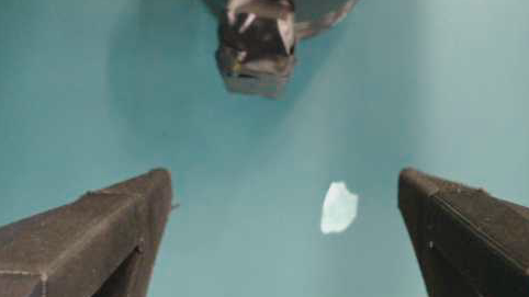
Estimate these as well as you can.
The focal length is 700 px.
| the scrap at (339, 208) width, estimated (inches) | 0.5 |
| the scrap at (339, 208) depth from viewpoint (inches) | 10.0 |
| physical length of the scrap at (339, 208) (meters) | 0.019 |
